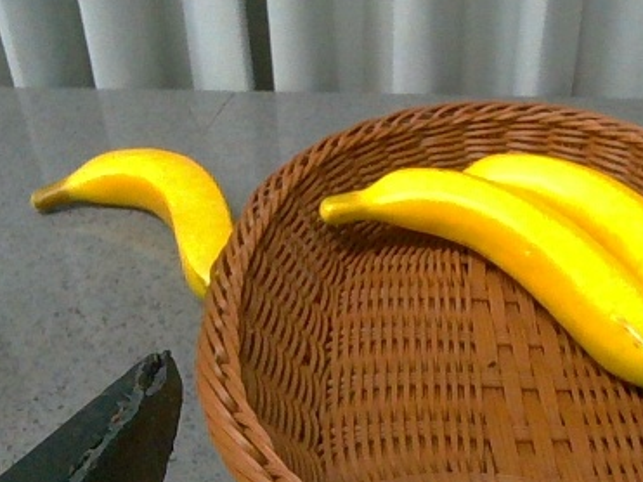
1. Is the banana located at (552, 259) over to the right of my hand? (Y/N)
Y
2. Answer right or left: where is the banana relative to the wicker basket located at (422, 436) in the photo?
right
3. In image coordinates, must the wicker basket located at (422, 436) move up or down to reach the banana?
up
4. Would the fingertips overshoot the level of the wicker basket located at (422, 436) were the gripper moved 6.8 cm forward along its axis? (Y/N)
N
